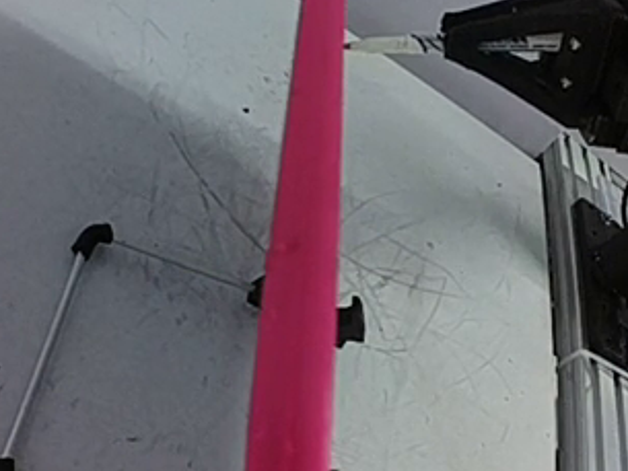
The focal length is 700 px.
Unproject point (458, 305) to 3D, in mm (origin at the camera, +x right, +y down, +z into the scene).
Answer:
(105, 52, 507)

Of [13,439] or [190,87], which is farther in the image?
[190,87]

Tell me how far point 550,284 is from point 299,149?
22.11 inches

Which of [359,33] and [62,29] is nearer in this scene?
[62,29]

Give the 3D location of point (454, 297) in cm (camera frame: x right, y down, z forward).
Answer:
(10.3, 4.6, 50.9)

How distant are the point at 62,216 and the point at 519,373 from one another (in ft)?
1.104

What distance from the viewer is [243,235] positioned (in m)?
0.433

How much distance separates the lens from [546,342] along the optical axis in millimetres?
540

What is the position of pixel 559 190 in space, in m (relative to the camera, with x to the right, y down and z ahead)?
(0.251, -0.043, 0.687)

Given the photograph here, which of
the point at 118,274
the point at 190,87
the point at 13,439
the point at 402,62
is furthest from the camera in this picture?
the point at 402,62

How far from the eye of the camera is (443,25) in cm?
33.5

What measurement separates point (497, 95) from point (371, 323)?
0.366 m

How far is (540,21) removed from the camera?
315 millimetres

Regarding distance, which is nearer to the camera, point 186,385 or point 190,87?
point 186,385

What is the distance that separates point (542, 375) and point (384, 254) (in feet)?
0.517

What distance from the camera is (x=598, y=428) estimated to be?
48.9cm

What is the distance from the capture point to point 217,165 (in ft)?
1.502

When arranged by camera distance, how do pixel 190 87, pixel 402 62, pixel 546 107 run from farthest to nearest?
pixel 402 62 > pixel 190 87 > pixel 546 107

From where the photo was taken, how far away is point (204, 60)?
516 millimetres

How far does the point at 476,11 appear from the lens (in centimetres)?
33.2

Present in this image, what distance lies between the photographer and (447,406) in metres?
0.441

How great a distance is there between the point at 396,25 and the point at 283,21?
0.135m

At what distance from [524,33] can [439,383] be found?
0.765ft
